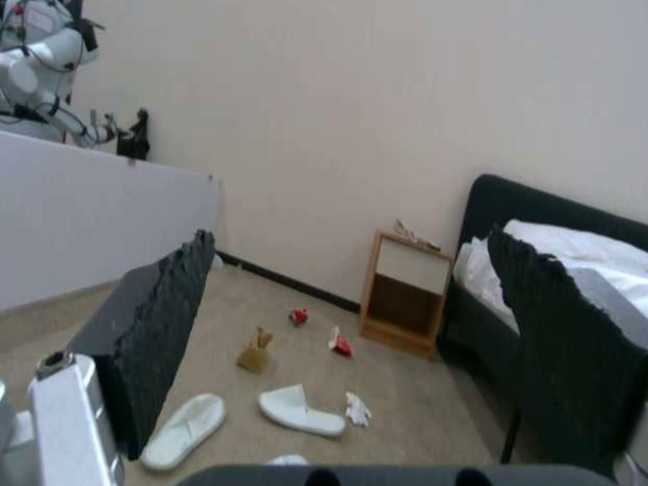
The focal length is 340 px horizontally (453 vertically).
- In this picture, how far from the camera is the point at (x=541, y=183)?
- 201.2cm
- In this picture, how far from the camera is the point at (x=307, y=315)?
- 188.4cm
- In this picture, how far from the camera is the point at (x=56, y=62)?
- 144.3cm
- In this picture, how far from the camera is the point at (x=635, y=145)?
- 193.3cm
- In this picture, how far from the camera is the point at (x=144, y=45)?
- 229.7cm
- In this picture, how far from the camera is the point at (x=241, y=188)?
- 226.7cm
